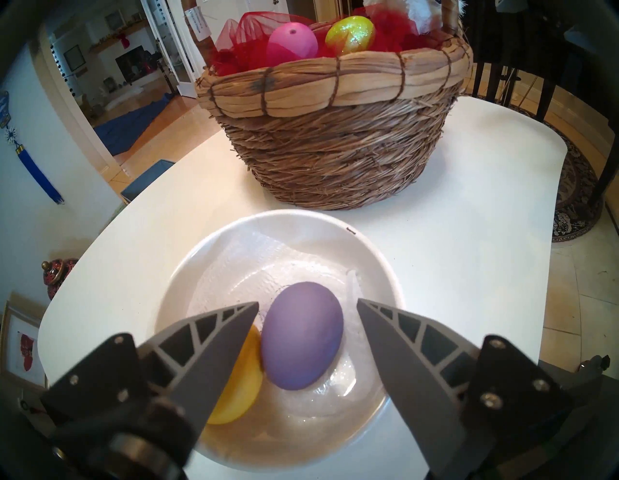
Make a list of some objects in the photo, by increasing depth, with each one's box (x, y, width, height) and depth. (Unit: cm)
- white bowl: [155, 210, 250, 260], 9.8 cm
- yellow egg: [207, 325, 56, 100], 10.1 cm
- purple egg: [261, 282, 82, 108], 11.0 cm
- brown wicker basket: [196, 0, 276, 210], 14.5 cm
- pink egg: [266, 22, 52, 45], 15.1 cm
- yellow egg: [325, 16, 50, 39], 16.0 cm
- white paper towel: [186, 230, 196, 188], 17.5 cm
- red tulle fabric: [213, 5, 225, 71], 19.4 cm
- blue rug: [94, 93, 78, 63], 275.9 cm

